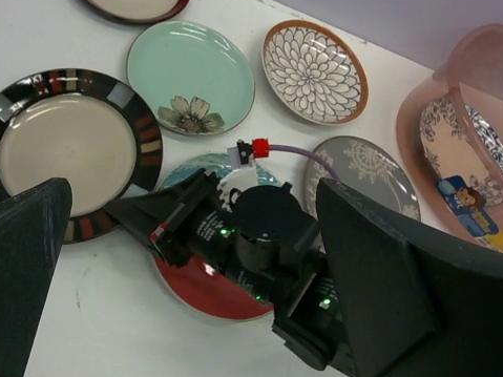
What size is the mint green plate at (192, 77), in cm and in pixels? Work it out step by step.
Real size: about 19.1 cm
Edges: (153, 27), (232, 127)
Size in pixels = sqrt((232 - 153)^2 + (127 - 27)^2) = 127 px
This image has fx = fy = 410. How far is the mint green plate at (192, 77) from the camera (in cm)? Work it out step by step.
Depth = focal length * real size / size in pixels = 410 * 19.1 / 127 = 61.7 cm
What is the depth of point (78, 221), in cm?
45.9
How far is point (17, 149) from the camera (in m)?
0.484
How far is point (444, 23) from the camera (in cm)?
74.2
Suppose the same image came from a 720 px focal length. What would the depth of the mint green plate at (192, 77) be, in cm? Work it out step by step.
Depth = focal length * real size / size in pixels = 720 * 19.1 / 127 = 108.3 cm
